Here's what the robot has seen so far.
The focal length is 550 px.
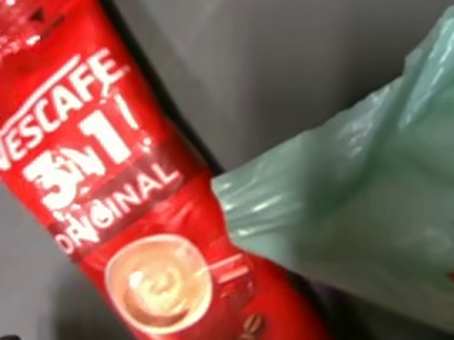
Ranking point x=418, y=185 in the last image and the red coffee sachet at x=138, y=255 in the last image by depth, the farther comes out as the red coffee sachet at x=138, y=255 in the last image.
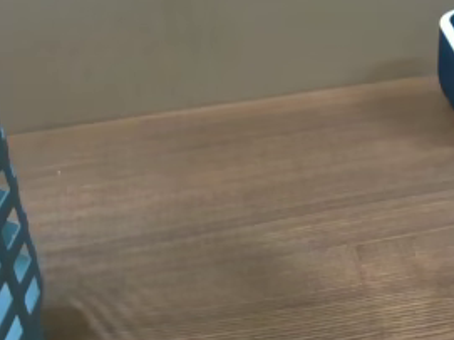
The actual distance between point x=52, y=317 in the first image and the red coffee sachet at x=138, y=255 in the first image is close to 2.7 cm.
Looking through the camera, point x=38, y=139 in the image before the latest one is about 8.8 cm away.
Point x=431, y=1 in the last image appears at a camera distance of 56.7 cm.
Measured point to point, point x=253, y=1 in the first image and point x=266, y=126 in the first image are 1.9 cm apart.
